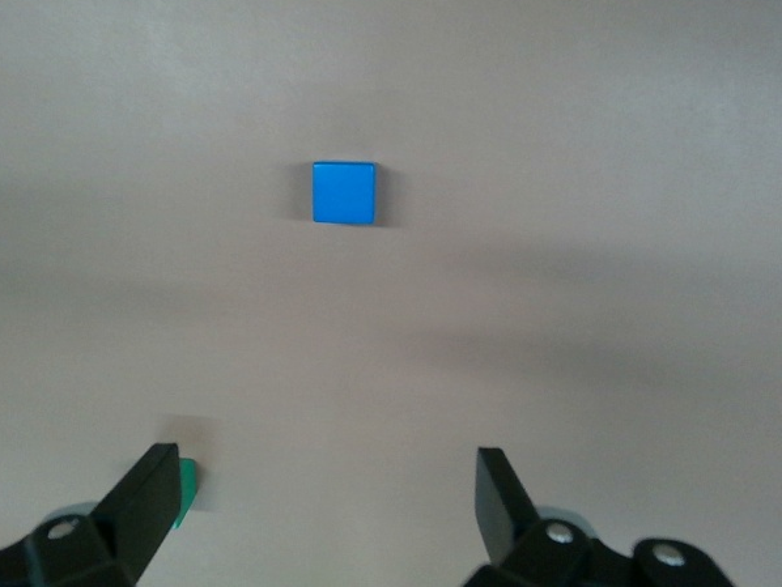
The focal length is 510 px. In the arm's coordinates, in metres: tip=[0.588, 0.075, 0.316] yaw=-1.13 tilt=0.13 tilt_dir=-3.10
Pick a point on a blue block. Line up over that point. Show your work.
Blue block: pixel (344, 184)
Going straight down, the gripper lands at: (369, 258)
Error right in the picture ~ -0.019 m
Error up in the picture ~ 0.071 m
Picture right, in the arm's axes = (cos(yaw), sin(yaw)) = (cos(-1.13), sin(-1.13)) = (0.427, -0.904)
Picture up, in the arm's axes = (-sin(yaw), cos(yaw)) = (0.904, 0.427)
Move = error right * picture right + error up * picture up = -0.019 * (0.427, -0.904) + 0.071 * (0.904, 0.427) = (0.056, 0.047) m
Target = tip + move = (0.588, 0.075) + (0.056, 0.047) = (0.644, 0.122) m
Length of the move = sqrt(0.056**2 + 0.047**2) = 0.073 m
Lined up before moving (within 0.02 m)? 0.073 >= 0.02, so no
